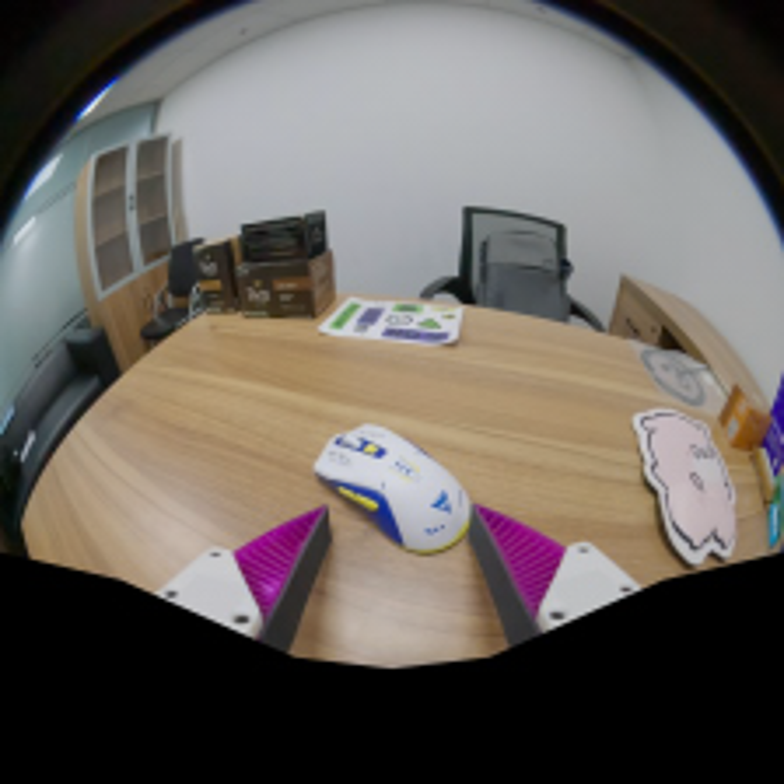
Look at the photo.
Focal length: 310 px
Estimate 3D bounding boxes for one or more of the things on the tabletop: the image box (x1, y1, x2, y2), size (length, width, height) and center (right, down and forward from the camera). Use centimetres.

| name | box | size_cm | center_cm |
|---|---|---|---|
| white computer mouse | [315, 424, 472, 553] | [11.6, 5.5, 3.6] | [0.0, 6.6, 20.7] |

